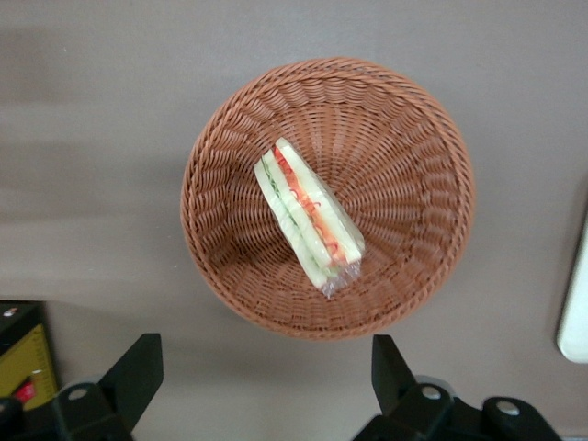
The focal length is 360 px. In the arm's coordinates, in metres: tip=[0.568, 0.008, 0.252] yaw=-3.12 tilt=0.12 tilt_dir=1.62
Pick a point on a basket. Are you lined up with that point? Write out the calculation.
Basket: at (403, 184)
Spot straight below the gripper: (281, 230)
Gap right in the picture ≈ 0.132 m
Gap up in the picture ≈ 0.027 m
Picture right, in the arm's axes = (cos(yaw), sin(yaw)) = (cos(-3.12), sin(-3.12)) = (-1.000, -0.022)
Picture up, in the arm's axes = (-sin(yaw), cos(yaw)) = (0.022, -1.000)
Move = gap right × picture right + gap up × picture up = 0.132 × (-1.000, -0.022) + 0.027 × (0.022, -1.000) = (-0.131, -0.030) m
Target = tip + move = (0.568, 0.008) + (-0.131, -0.030) = (0.437, -0.022) m
Distance to move = √((-0.131)² + (-0.030)²) = 0.134 m
Lined up (within 0.02 m)? 0.134 ≥ 0.02, so no
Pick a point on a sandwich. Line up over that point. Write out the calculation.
Sandwich: at (307, 217)
Spot straight below the gripper: (281, 230)
Gap right in the picture ≈ 0.023 m
Gap up in the picture ≈ 0.014 m
Picture right, in the arm's axes = (cos(yaw), sin(yaw)) = (cos(-3.12), sin(-3.12)) = (-1.000, -0.022)
Picture up, in the arm's axes = (-sin(yaw), cos(yaw)) = (0.022, -1.000)
Move = gap right × picture right + gap up × picture up = 0.023 × (-1.000, -0.022) + 0.014 × (0.022, -1.000) = (-0.023, -0.015) m
Target = tip + move = (0.568, 0.008) + (-0.023, -0.015) = (0.545, -0.007) m
Distance to move = √((-0.023)² + (-0.015)²) = 0.027 m
Lined up already (within 0.02 m)? 0.027 ≥ 0.02, so no
